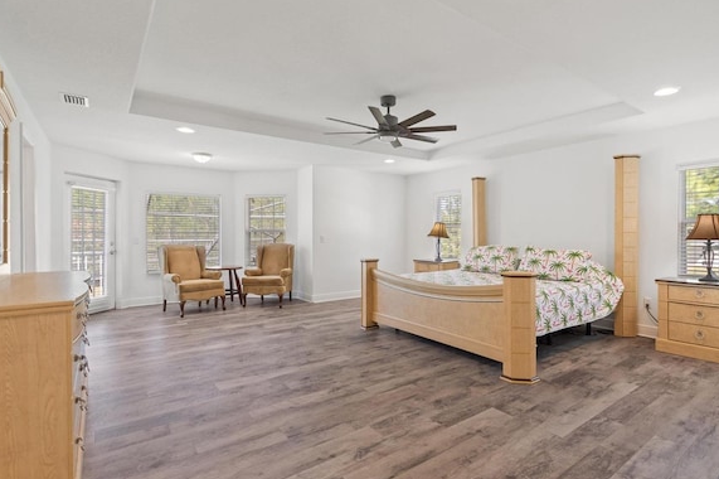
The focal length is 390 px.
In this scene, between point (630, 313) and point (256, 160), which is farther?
point (256, 160)

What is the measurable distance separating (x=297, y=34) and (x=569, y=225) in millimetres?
4288

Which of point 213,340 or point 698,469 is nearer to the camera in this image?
point 698,469

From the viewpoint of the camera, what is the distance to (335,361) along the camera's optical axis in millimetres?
3754

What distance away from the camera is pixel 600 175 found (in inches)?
191

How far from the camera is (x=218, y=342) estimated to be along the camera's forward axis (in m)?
4.42

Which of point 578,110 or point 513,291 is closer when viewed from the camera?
point 513,291

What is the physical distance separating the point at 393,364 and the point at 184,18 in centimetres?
311

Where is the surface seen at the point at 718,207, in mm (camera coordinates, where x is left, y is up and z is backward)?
(-3739, 337, -3991)

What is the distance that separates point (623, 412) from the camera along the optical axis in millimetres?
2633

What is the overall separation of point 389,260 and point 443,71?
4934mm

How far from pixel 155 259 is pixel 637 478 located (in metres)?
6.86

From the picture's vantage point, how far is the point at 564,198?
524 centimetres

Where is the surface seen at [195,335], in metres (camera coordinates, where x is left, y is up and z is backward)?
(1.91, -1.12, -4.70)

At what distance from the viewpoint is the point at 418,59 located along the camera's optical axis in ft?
9.85

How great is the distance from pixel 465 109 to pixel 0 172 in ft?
12.6

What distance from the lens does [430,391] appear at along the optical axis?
3.02m

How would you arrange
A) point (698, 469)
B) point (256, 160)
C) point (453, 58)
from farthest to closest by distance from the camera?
point (256, 160), point (453, 58), point (698, 469)

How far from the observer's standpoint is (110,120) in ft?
13.4

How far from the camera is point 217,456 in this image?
86.2 inches

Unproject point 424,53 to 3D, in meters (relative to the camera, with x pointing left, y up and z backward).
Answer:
(-0.49, 1.39, -2.90)

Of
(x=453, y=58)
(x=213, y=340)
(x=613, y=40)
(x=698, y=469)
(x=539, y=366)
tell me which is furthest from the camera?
(x=213, y=340)

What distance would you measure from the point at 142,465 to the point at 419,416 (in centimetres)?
161
